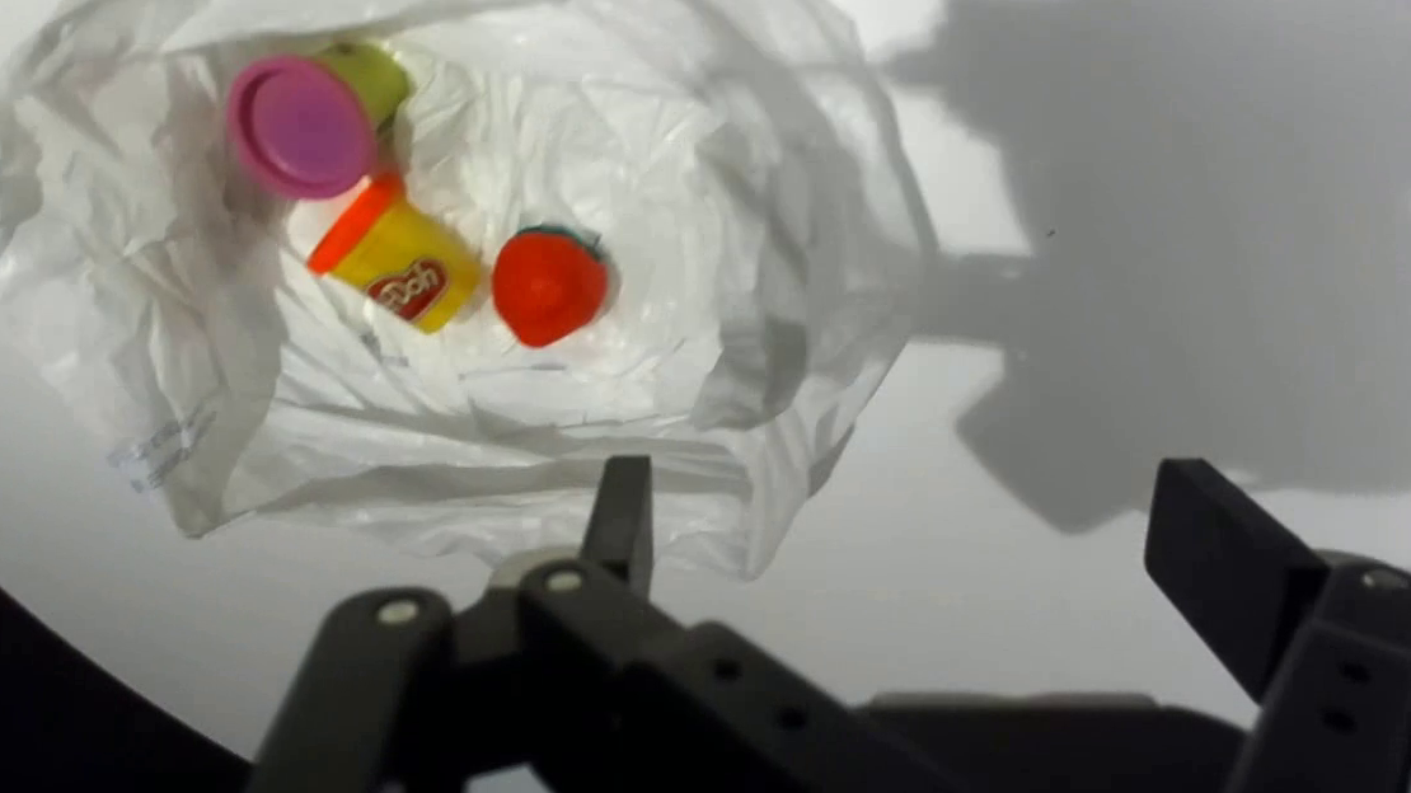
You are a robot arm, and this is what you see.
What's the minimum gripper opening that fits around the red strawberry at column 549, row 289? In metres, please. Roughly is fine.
Probably around 0.05 m.
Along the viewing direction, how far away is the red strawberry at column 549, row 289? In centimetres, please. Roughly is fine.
Estimated at 37 cm.
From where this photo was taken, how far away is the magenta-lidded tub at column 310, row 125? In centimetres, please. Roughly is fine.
Estimated at 33 cm.
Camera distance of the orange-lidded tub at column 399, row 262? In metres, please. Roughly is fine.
I'd estimate 0.37 m.
